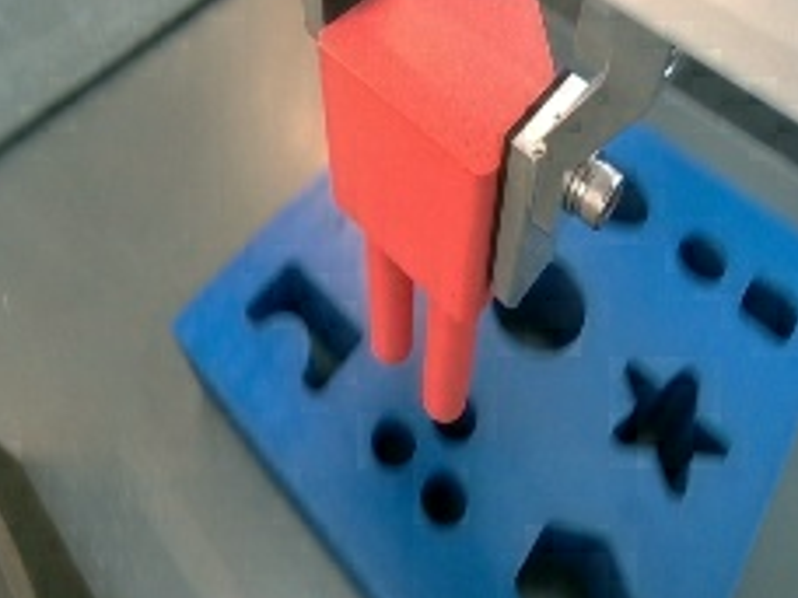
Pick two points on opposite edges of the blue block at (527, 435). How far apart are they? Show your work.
Actual span ≈ 24.0 cm
Edge pixels: (352, 573), (793, 228)
Span in the image = √((793 - 352)² + (573 - 228)²) = 560 px
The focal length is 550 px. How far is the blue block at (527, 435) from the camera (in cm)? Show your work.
Depth = focal length × actual span / span in the image = 550 × 24.0 / 560 = 23.6 cm
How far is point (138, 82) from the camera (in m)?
0.396
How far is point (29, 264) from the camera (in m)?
0.326
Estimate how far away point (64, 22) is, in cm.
38.5
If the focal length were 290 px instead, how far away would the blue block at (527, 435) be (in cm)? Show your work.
Depth = focal length × actual span / span in the image = 290 × 24.0 / 560 = 12.4 cm
